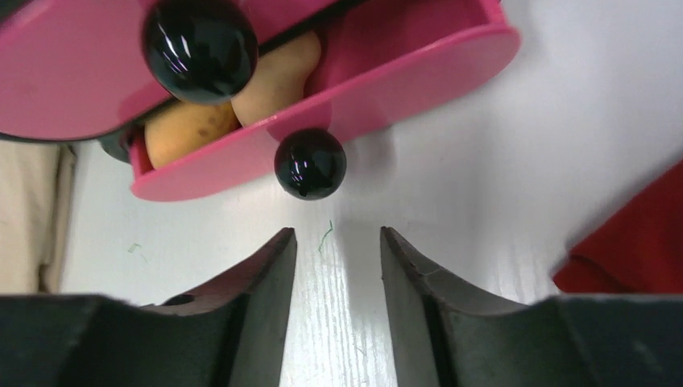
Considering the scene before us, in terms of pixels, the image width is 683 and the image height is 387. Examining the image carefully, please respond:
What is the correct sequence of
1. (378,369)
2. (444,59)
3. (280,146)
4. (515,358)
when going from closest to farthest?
(515,358) → (444,59) → (280,146) → (378,369)

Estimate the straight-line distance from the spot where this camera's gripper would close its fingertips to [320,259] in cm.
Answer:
3.4

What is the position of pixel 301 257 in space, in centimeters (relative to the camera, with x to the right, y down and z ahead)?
(-2.0, 3.3, 18.2)

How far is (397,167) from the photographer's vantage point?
16.9 cm

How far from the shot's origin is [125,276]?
0.739 ft

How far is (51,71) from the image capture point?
10.6 cm

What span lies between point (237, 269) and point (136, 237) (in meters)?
0.165

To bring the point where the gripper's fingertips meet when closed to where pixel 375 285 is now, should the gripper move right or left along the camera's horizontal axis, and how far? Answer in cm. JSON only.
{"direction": "right", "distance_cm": 1.9}

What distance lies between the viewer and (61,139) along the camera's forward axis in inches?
5.56

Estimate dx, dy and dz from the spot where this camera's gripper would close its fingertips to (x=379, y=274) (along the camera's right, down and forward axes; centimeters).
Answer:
(2.1, 2.1, 1.8)

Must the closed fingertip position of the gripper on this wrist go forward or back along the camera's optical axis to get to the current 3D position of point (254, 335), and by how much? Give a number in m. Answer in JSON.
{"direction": "back", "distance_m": 0.078}

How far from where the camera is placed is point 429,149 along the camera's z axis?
6.48 inches

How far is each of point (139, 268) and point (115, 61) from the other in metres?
0.154

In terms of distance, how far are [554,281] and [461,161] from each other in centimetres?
6.2

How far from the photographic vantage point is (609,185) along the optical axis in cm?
13.8

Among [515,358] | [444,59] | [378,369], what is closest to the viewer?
[515,358]

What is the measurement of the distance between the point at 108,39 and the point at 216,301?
0.084 meters

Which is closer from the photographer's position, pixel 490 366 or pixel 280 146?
pixel 490 366

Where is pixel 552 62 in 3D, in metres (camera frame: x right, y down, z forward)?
(0.092, -0.057, 0.149)

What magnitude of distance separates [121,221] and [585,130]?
0.874 feet

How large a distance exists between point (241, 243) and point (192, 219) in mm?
38

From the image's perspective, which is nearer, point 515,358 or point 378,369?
point 515,358

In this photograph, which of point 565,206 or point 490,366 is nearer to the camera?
point 490,366

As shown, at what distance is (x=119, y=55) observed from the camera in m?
0.107

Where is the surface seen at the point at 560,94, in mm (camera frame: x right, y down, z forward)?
(94, -43, 147)

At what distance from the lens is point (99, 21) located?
0.308ft

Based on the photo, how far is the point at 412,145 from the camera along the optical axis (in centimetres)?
16.7
